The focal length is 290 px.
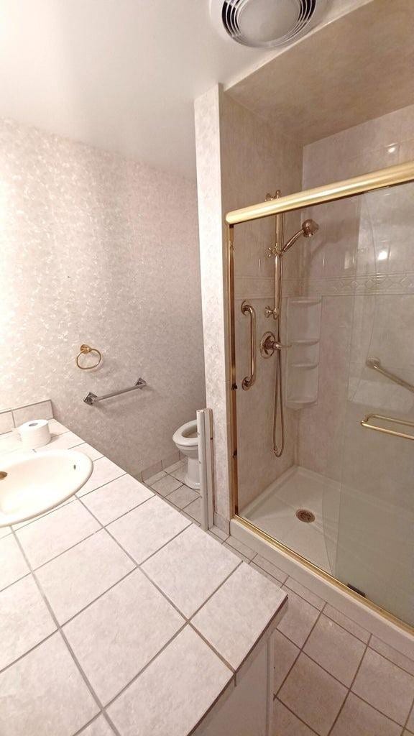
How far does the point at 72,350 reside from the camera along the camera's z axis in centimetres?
162

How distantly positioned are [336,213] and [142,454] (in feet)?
6.70

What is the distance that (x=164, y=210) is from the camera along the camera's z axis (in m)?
1.96

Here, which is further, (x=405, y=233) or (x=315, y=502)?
(x=315, y=502)

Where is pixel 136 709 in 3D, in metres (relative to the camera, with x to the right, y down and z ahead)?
(-0.11, 0.53, 0.44)

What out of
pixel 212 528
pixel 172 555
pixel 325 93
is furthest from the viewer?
pixel 212 528

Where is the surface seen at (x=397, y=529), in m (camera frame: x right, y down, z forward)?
(0.88, 0.75, 1.33)

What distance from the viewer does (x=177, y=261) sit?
6.90 feet

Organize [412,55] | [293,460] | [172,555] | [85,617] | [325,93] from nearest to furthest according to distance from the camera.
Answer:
[85,617]
[172,555]
[412,55]
[325,93]
[293,460]

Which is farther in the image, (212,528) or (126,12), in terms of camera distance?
(212,528)

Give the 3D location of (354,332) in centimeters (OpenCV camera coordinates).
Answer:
(88, -21, 171)

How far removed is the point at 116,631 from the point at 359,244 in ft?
6.35

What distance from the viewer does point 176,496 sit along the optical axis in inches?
80.7

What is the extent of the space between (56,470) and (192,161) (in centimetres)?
193

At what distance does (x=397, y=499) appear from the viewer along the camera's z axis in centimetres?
141

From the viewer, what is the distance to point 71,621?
57cm

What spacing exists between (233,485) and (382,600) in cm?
78

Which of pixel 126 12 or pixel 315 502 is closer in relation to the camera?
pixel 126 12

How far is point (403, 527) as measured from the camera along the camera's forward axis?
1.32m

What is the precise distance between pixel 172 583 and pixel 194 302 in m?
1.92

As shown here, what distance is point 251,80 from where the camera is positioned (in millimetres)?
1158

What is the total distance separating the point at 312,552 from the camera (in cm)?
150

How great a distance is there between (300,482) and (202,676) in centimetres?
173
